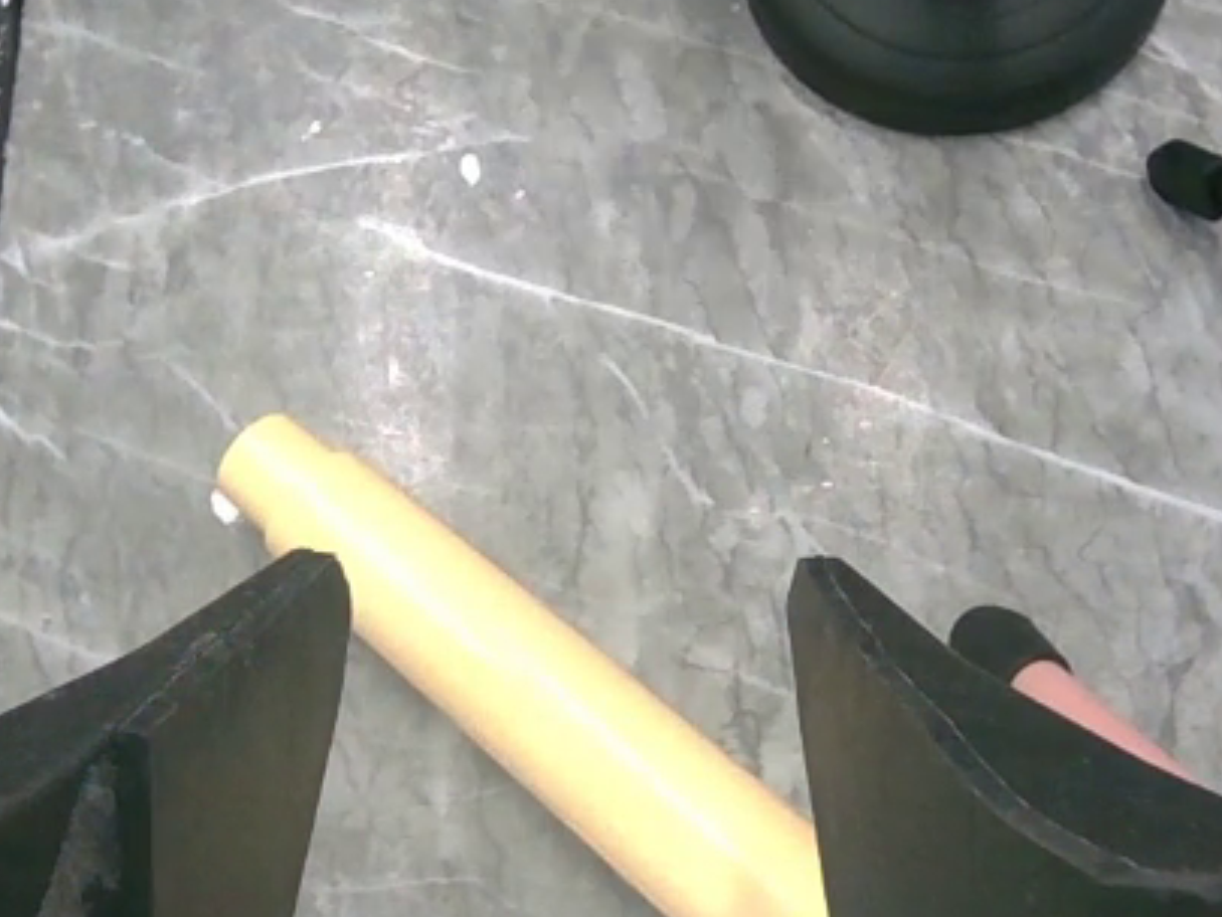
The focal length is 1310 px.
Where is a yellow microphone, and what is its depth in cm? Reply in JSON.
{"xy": [556, 722], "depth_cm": 27.6}
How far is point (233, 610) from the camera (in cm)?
12.3
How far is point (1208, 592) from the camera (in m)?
0.294
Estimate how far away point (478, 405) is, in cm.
32.8
